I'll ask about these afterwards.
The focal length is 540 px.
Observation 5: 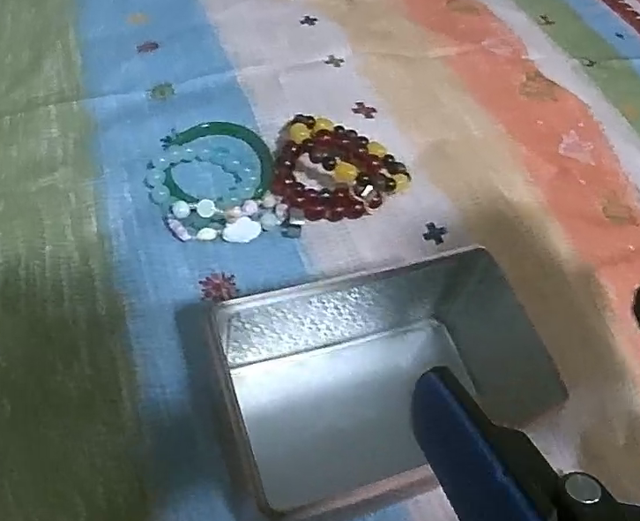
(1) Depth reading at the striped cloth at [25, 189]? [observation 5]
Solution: around 30.6 centimetres
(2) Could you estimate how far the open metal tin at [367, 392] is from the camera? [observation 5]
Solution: around 27.6 centimetres
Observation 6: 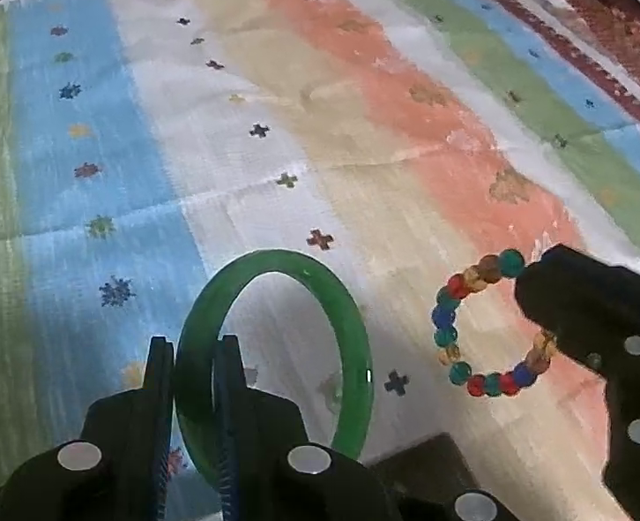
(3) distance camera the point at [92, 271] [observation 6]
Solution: around 32.9 centimetres
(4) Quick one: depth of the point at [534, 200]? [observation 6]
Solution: around 45.2 centimetres
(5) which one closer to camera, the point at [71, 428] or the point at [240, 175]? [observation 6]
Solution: the point at [71, 428]
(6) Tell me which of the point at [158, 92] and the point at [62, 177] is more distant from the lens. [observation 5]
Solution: the point at [158, 92]
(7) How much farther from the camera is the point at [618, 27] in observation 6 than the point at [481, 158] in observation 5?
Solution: 43.9 centimetres
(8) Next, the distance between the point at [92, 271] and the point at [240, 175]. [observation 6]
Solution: around 13.6 centimetres
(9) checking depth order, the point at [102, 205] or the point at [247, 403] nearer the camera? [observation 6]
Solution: the point at [247, 403]
